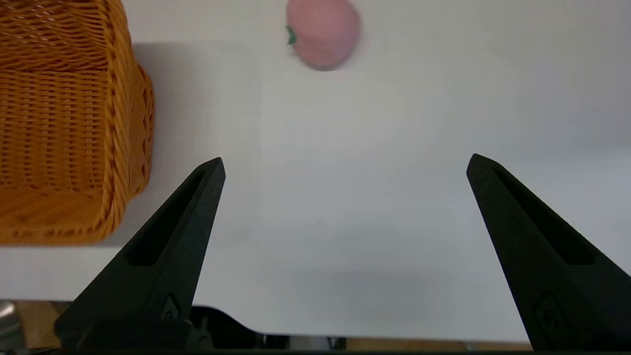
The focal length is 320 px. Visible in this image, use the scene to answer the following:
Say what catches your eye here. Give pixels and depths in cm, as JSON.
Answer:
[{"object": "basket", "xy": [64, 123], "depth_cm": 36.0}, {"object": "peach", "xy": [323, 31], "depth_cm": 33.8}]

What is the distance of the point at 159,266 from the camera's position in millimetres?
77

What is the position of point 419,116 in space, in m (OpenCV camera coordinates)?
(0.156, -0.086, 0.372)

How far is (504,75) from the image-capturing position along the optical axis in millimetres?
374

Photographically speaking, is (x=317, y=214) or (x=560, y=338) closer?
(x=560, y=338)

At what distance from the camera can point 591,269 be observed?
0.241 feet

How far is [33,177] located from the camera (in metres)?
0.354

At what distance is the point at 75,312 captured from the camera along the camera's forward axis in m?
0.064

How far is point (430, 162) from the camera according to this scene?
0.371 metres

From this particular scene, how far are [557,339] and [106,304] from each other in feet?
0.352

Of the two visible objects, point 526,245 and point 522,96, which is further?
point 522,96

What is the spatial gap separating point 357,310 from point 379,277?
4.6cm

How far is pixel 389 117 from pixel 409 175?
0.073 meters

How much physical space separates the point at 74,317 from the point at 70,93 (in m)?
0.392

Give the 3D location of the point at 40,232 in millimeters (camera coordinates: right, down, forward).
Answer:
(-211, 38, 259)

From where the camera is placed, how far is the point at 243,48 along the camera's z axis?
1.226ft

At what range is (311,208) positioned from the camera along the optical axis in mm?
369
